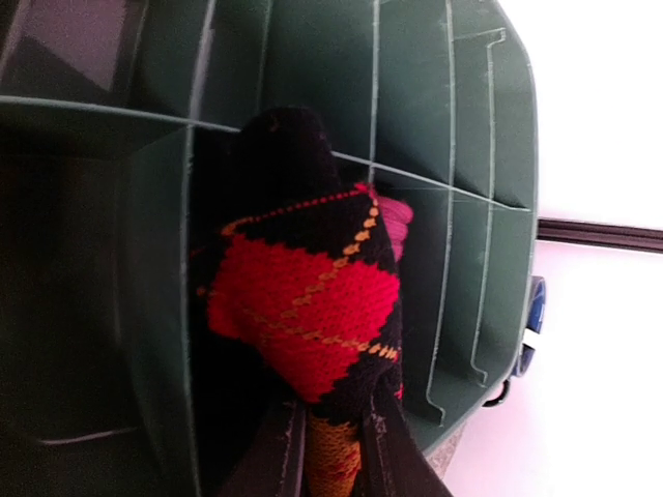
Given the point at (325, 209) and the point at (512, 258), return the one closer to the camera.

The point at (325, 209).

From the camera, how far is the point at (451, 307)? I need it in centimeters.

20.6cm.

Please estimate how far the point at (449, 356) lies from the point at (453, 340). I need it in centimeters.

1.1cm.

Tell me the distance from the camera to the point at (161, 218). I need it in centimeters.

7.5cm.

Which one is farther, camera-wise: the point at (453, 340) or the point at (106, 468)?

The point at (453, 340).

